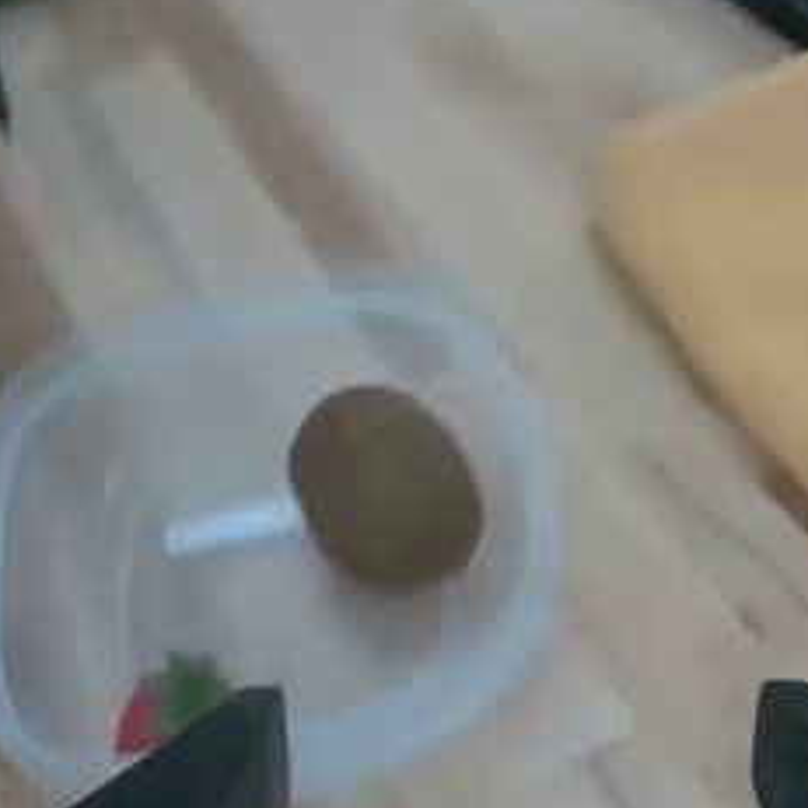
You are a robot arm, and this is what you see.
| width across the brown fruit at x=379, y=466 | 5 centimeters |
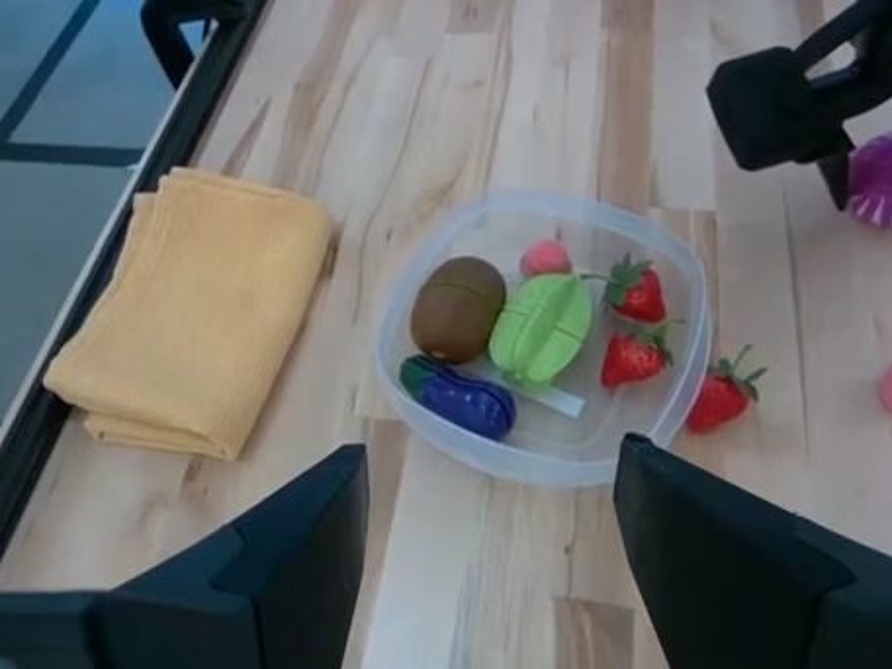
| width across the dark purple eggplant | 3 centimeters |
